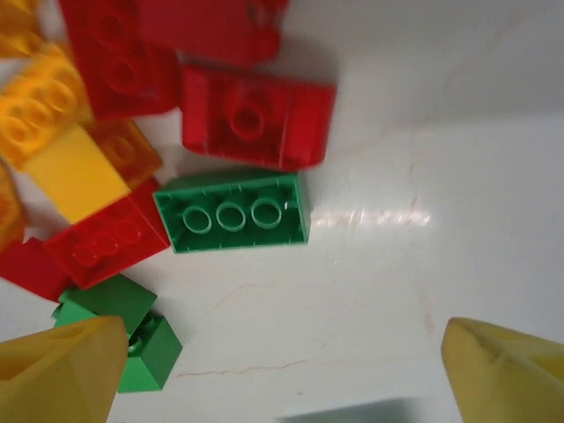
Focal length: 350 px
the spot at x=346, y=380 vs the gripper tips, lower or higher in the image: lower
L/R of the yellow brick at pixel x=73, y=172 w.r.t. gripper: left
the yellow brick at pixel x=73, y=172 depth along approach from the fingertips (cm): 6
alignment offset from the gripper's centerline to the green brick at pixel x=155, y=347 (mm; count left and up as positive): [76, -90]
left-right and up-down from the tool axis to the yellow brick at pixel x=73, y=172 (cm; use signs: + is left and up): [9, 2]
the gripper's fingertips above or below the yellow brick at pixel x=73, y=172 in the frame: below
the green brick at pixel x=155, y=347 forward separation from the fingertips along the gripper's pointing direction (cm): 8
